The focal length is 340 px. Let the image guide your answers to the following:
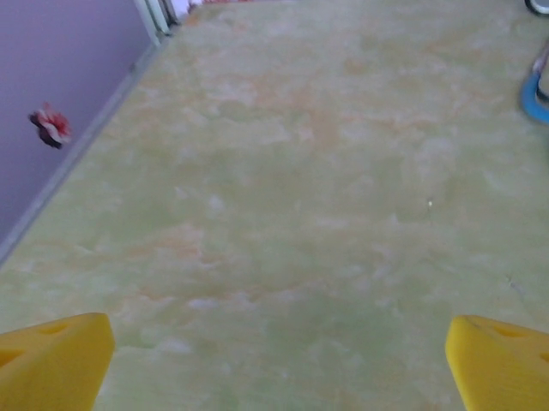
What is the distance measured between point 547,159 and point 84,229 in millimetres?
314

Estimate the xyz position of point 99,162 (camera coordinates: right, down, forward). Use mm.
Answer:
(-144, -35, 276)

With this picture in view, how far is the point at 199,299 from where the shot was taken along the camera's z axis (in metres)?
0.191

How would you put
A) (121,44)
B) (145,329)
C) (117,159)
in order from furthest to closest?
(121,44) → (117,159) → (145,329)

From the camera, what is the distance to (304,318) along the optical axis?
177 mm

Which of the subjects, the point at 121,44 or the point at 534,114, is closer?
the point at 534,114

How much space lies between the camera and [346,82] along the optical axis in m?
0.294

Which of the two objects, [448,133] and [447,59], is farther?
[447,59]

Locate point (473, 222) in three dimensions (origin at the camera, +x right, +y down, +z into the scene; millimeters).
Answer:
(117, 10, 197)

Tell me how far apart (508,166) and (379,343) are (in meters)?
0.147

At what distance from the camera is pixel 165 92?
0.325 metres

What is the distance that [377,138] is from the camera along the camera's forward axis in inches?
9.77

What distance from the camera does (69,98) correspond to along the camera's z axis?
346 mm

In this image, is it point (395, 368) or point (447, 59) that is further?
point (447, 59)

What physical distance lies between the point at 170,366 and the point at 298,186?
13.3 cm

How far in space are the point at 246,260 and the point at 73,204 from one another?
14.7 cm

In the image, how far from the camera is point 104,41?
383mm

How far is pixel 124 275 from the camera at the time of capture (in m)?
0.208

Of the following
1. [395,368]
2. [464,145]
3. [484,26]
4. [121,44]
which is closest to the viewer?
[395,368]

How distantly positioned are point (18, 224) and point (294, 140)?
256 mm

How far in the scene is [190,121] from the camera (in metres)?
0.292

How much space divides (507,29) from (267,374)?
0.359 metres

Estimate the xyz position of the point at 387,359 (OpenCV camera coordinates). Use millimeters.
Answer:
(54, 74, 160)
